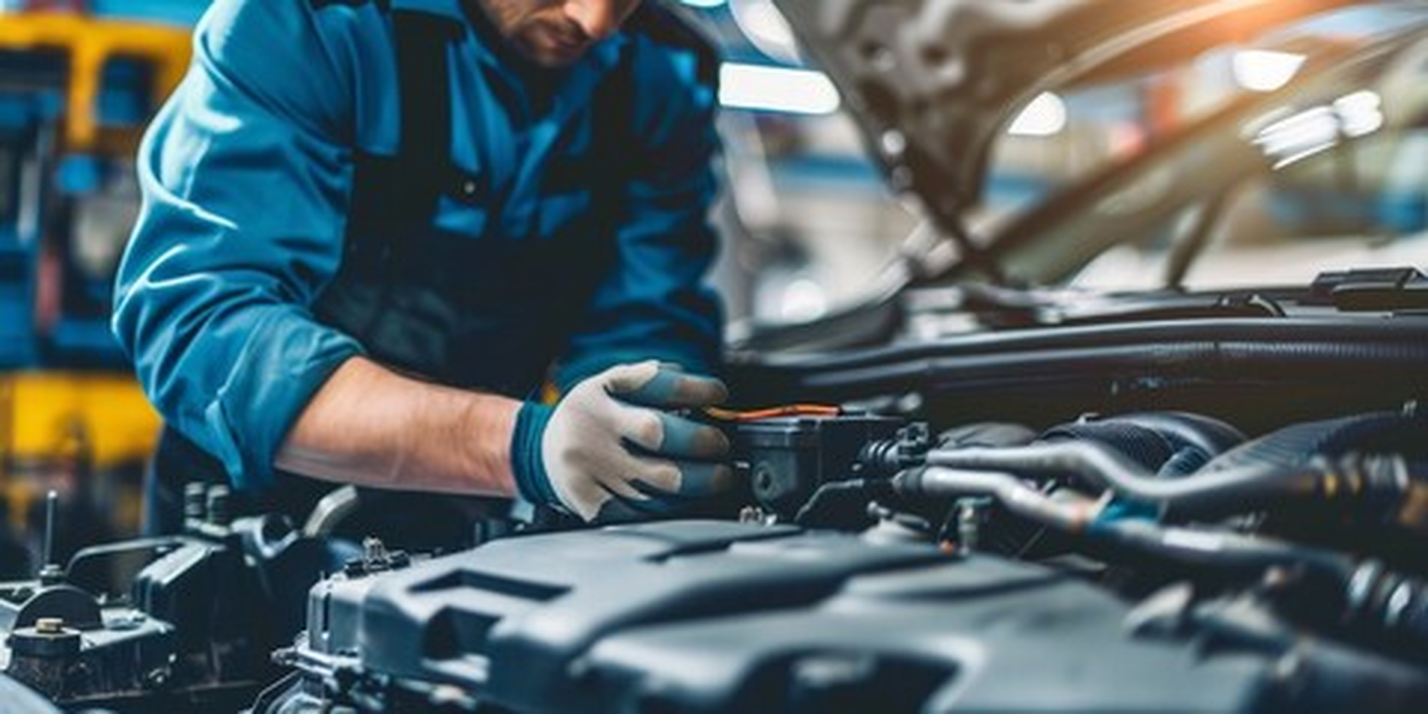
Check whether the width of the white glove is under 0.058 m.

No.

